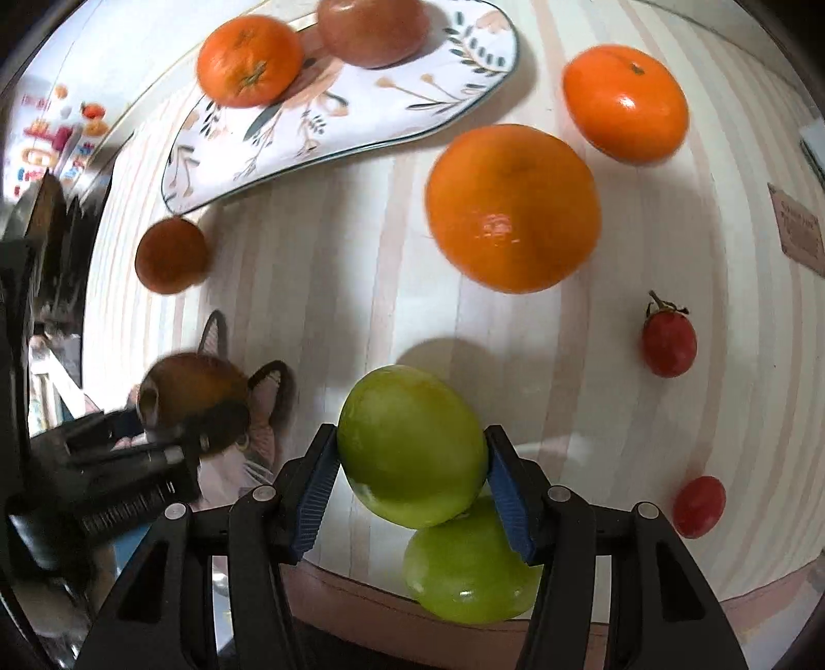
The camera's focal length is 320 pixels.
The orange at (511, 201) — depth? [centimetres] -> 8.3
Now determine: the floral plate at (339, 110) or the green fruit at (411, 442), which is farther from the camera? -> floral plate
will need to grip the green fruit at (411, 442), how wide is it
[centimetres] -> 4.8
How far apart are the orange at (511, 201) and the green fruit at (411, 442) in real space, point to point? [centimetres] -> 7.8
